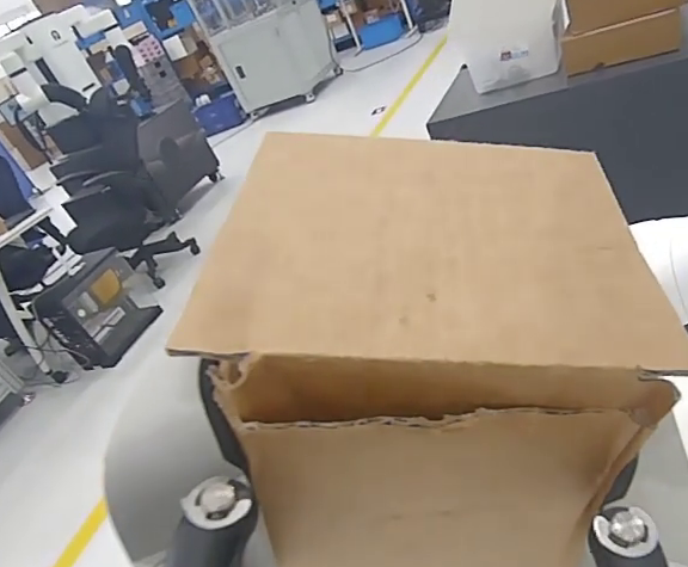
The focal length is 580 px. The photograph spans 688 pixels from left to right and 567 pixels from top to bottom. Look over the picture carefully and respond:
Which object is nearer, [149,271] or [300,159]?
[300,159]

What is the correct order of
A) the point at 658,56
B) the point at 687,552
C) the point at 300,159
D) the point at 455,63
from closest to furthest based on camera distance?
the point at 687,552
the point at 300,159
the point at 658,56
the point at 455,63

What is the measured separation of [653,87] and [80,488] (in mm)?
2320

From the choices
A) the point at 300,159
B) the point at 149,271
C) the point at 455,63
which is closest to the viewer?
the point at 300,159

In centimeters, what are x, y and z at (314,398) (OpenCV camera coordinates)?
(-0.5, 1.8, 9.1)

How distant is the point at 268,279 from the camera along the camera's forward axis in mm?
100

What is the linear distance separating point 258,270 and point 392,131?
431.6 centimetres

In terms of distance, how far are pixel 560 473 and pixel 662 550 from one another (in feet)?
0.071

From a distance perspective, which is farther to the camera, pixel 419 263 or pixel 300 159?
pixel 300 159

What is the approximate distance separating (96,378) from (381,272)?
10.452 ft

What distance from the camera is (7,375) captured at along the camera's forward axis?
10.015ft

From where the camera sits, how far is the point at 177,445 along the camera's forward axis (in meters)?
0.092

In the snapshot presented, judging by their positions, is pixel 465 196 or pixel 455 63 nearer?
pixel 465 196

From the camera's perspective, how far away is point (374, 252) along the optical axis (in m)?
0.106

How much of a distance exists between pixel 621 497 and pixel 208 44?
294.69 inches

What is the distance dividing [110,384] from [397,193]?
302.9 centimetres

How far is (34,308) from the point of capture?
2.971 m

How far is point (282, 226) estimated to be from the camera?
0.114 meters

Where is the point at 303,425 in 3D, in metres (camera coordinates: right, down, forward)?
(-0.007, 0.023, 0.093)

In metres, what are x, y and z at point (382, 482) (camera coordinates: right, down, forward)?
(0.007, 0.036, 0.100)

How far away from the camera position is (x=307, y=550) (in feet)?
0.381

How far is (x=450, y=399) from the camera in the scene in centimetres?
8.8

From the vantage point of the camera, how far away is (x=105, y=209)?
4045 mm
